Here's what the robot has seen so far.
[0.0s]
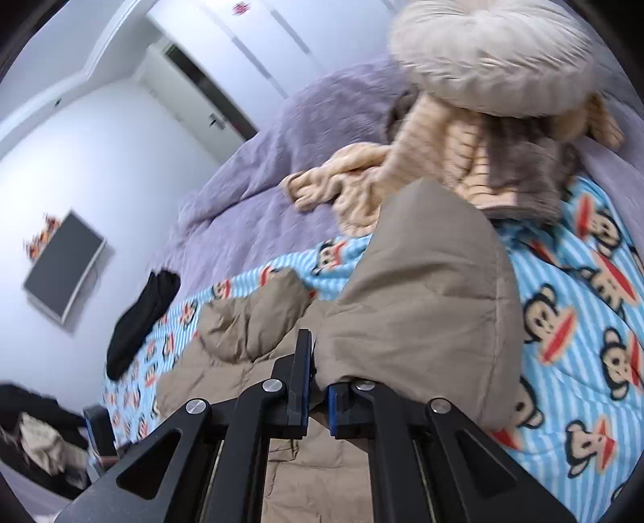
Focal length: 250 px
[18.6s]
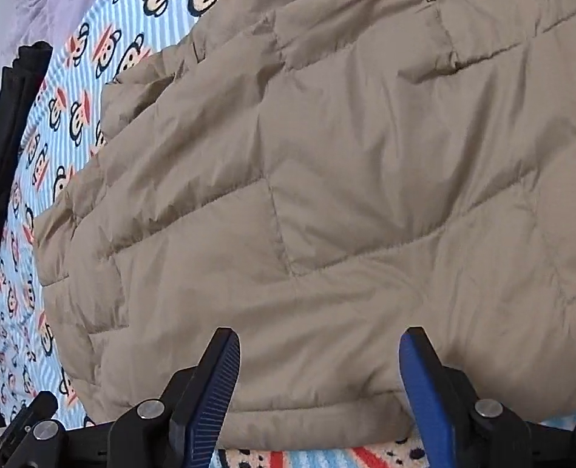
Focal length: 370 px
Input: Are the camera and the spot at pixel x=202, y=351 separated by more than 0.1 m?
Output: Yep
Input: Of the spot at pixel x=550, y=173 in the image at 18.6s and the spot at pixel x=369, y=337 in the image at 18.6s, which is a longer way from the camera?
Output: The spot at pixel x=369, y=337 in the image at 18.6s
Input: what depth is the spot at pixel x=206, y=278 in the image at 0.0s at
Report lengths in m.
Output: 0.676 m
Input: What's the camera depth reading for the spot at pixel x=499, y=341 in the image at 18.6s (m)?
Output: 0.120 m
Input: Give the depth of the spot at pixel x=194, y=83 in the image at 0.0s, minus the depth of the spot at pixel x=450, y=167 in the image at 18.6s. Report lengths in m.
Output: 1.414 m
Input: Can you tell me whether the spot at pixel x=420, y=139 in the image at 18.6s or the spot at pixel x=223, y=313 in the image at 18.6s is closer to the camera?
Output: The spot at pixel x=420, y=139 in the image at 18.6s
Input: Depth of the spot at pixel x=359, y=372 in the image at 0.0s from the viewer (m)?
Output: 0.082 m
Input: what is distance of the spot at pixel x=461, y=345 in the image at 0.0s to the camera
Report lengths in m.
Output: 0.087 m
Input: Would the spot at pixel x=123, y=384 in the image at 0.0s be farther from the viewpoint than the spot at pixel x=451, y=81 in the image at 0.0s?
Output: Yep
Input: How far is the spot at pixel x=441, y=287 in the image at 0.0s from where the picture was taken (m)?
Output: 0.097 m
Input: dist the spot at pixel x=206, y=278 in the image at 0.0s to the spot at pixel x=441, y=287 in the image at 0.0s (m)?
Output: 0.687 m
